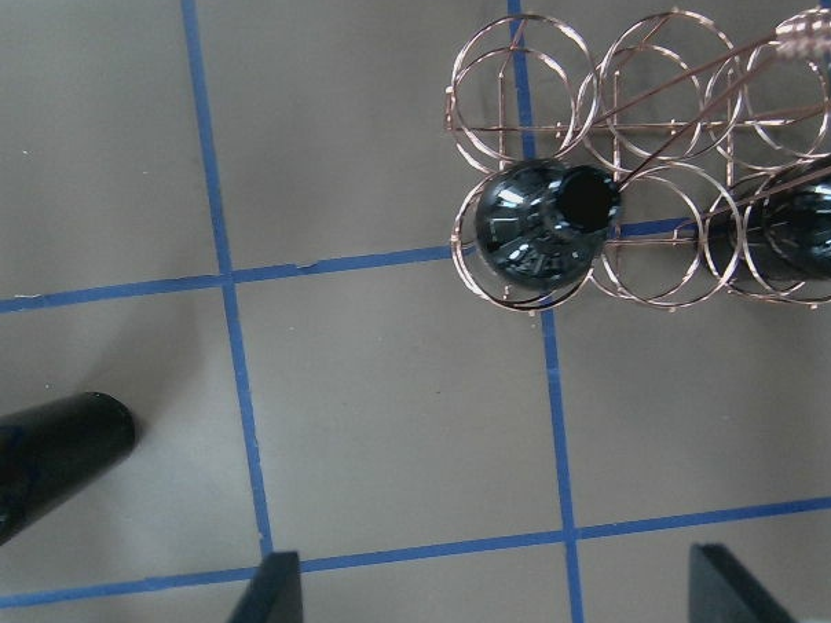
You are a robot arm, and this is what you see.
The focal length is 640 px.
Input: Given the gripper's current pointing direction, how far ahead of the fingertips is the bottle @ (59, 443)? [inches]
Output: Roughly 9.7 inches
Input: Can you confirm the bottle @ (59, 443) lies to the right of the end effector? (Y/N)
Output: N
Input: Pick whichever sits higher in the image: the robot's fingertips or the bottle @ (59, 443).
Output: The bottle @ (59, 443)
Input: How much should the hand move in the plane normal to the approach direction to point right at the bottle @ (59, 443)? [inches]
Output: 10.2 inches left, then 1.6 inches down
